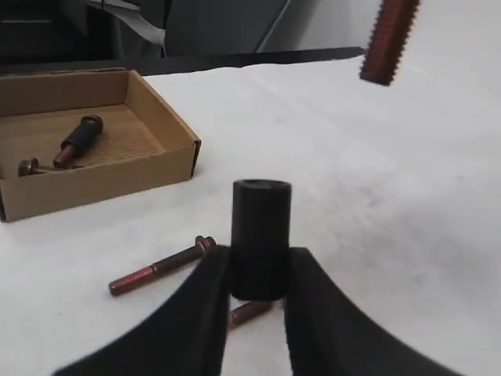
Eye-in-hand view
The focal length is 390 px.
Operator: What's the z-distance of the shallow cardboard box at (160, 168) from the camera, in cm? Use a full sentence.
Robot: The estimated depth of the shallow cardboard box at (160, 168) from the camera is 32.4 cm.
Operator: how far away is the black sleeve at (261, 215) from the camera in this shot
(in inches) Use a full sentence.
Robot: Relative to the camera, the black sleeve at (261, 215) sits at a depth of 4.4 in.
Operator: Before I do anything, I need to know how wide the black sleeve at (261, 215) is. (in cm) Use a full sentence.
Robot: Side to side, the width of the black sleeve at (261, 215) is about 1.7 cm.
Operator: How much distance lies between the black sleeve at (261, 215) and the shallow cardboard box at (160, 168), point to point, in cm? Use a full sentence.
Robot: The estimated distance from the shallow cardboard box at (160, 168) to the black sleeve at (261, 215) is 22.8 cm.
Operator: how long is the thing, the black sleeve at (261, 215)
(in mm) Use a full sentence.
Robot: Taking its longest dimension, the black sleeve at (261, 215) measures about 35 mm.
